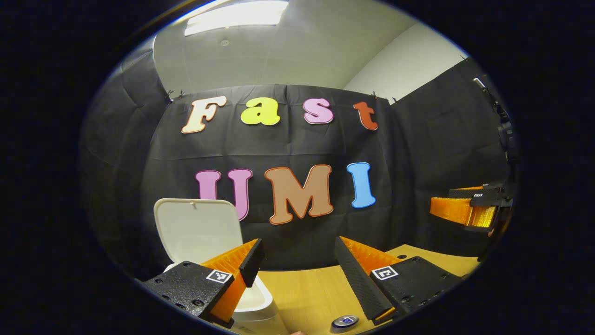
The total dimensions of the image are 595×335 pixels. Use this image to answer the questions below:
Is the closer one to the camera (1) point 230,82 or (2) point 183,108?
(2) point 183,108

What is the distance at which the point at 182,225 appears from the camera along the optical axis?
0.213 m

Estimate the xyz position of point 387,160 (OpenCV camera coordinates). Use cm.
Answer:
(51.1, -5.4, 72.0)

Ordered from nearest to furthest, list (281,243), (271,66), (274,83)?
(281,243) → (271,66) → (274,83)

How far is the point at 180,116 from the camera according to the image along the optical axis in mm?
669

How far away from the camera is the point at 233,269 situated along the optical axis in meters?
0.075

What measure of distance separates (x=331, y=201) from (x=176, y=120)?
108.4 centimetres

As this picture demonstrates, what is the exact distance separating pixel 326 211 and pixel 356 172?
282 mm

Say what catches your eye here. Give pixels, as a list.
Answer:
- bin (253,298)
- pop can (345,321)
- wooden desk (302,288)

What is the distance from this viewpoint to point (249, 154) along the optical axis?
2.340 feet

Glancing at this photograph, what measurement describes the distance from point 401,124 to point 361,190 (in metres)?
0.578

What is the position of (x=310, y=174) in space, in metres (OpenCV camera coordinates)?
(0.067, 0.034, 0.720)

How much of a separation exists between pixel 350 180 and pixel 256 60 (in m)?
1.841

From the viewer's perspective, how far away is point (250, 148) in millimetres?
721

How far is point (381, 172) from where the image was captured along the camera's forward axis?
2.364 ft

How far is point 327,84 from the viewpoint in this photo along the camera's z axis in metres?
1.796

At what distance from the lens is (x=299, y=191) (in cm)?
69.7

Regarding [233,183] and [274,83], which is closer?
[233,183]
